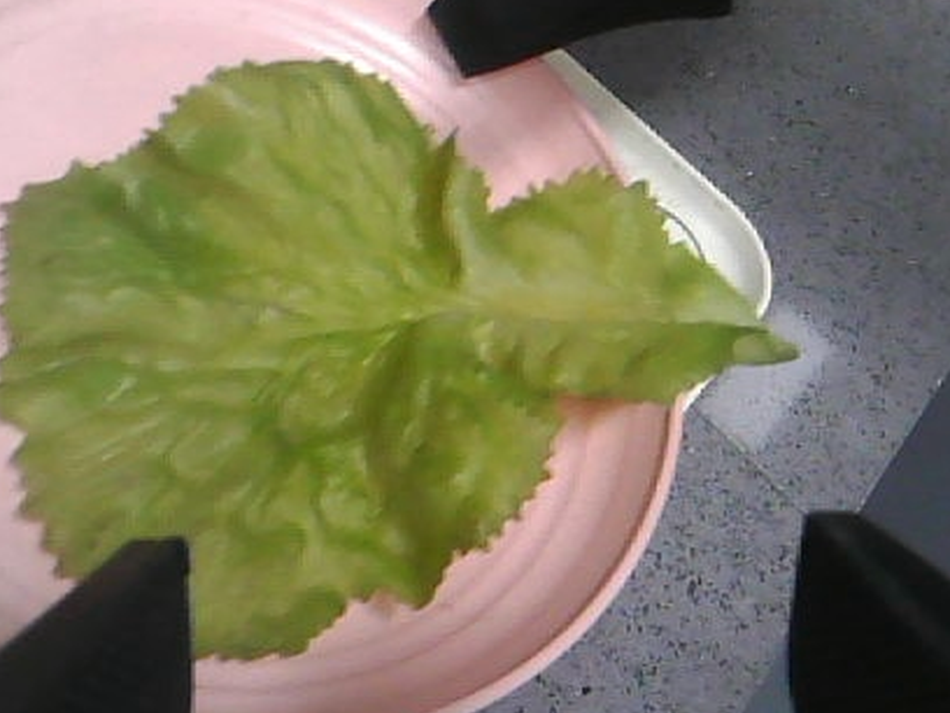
1. Is the separation between the plate and the tool tip below 100 millimetres?
No
2. In this picture, the leaf is left of the gripper or right?
Left
3. Is the gripper going to be short of the leaf even after moving 300 millimetres in the direction it points?
No
